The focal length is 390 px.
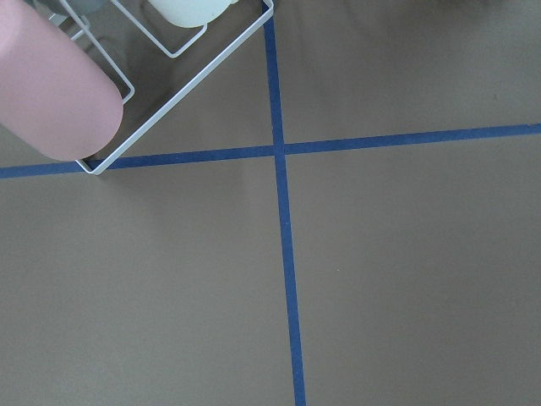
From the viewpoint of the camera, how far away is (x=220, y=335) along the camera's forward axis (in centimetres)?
36.1

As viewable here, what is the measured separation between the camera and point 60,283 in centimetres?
36.1

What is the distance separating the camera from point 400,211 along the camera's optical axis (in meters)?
0.363

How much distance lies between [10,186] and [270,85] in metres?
0.258

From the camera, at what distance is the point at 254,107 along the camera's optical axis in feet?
1.193

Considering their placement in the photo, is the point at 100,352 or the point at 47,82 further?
the point at 100,352

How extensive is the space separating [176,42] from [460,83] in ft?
0.871

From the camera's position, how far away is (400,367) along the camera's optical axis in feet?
1.184

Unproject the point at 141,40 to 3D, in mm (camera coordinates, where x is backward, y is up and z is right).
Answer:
(-363, 153, -119)

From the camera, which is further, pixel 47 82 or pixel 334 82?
pixel 334 82

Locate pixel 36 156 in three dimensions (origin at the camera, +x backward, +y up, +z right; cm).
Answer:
(-36.2, 4.5, -21.6)

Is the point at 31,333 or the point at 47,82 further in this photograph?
the point at 31,333

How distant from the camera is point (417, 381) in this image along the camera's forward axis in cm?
36.1

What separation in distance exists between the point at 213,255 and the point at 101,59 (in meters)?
0.208

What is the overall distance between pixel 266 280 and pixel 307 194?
8.7 cm

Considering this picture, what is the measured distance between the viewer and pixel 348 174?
1.191 ft

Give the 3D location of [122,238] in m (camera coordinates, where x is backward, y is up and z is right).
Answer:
(-0.362, -0.030, -0.137)

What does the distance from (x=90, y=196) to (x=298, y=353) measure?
0.240 m

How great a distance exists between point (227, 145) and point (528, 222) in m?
0.287

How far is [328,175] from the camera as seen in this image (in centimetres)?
36.3

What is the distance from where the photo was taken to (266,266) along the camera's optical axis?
0.362 meters
